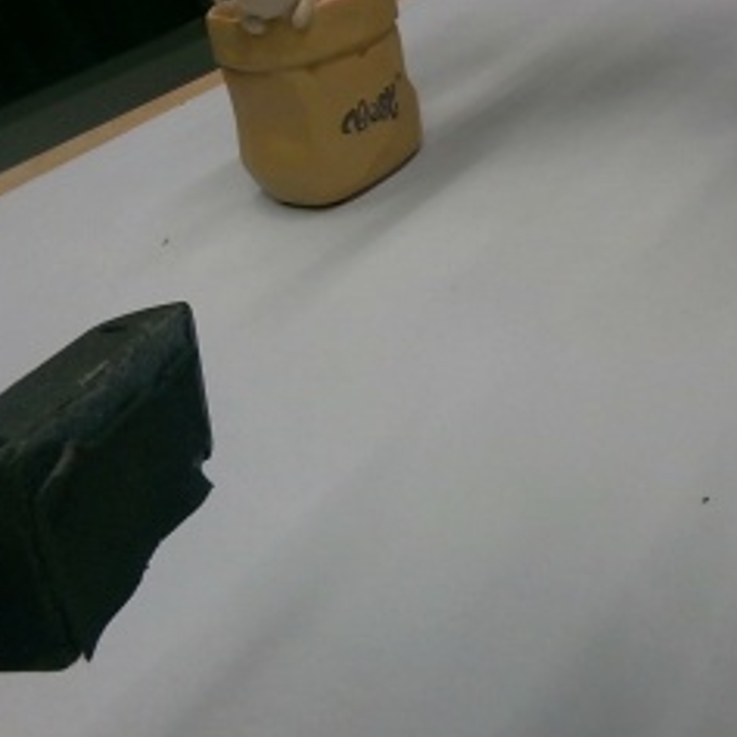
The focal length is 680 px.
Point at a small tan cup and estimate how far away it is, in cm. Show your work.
Location: (324, 110)
Endpoints: (235, 106), (406, 71)
Size in pixels = sqrt((406 - 235)^2 + (106 - 71)^2) = 175 px
Real size: about 7.4 cm
Distance = focal length * real size / size in pixels = 680 * 7.4 / 175 = 28.8 cm
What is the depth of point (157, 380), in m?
0.084
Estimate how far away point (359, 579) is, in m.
0.161
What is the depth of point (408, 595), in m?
0.156
